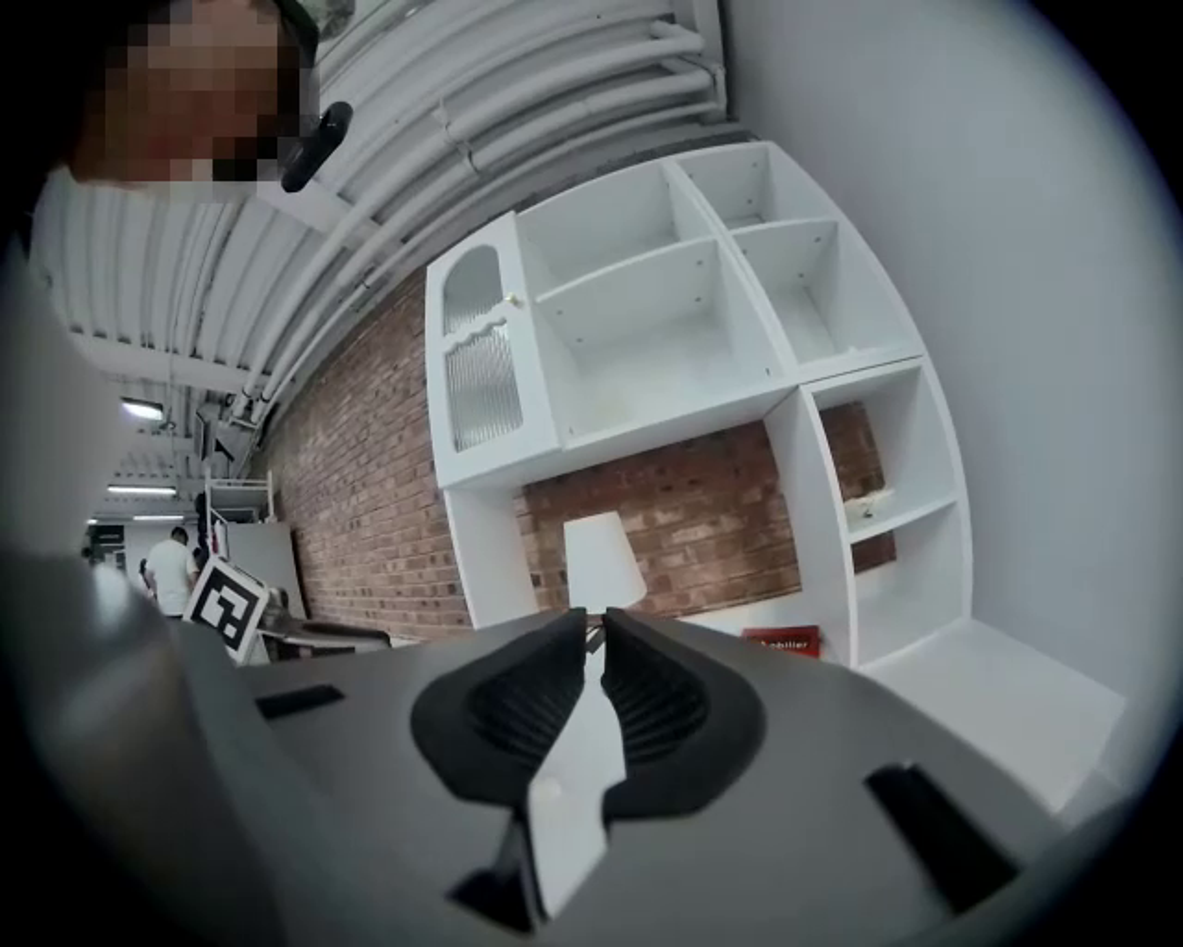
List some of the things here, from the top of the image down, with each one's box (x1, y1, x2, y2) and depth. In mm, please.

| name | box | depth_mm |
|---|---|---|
| white cabinet | [427, 142, 972, 666] | 620 |
| red box | [741, 625, 821, 658] | 437 |

